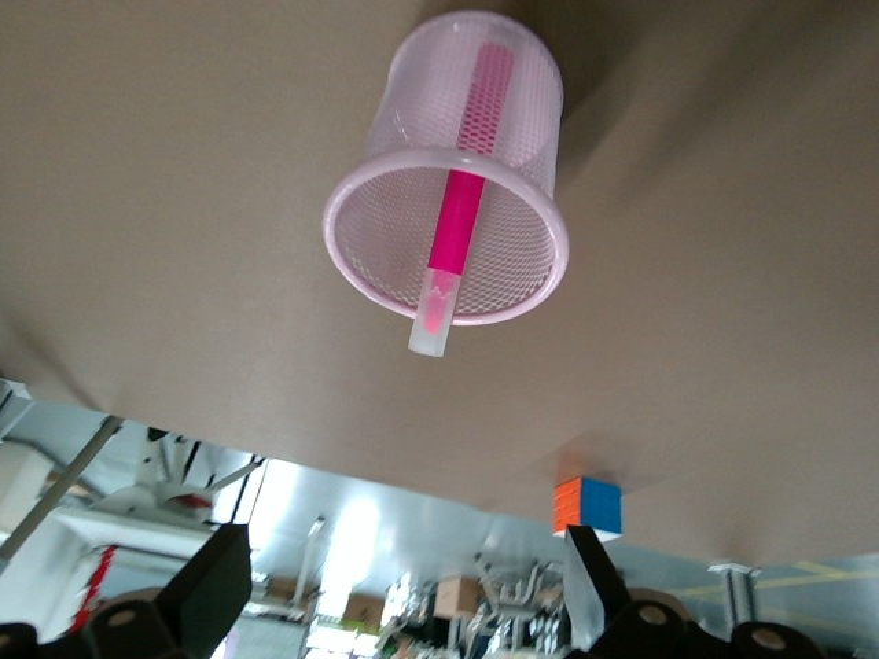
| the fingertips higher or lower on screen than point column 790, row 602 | higher |
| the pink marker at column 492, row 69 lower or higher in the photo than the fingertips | higher |
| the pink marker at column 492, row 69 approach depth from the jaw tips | 2.5 cm |
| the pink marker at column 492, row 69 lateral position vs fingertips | 2.6 cm to the right |
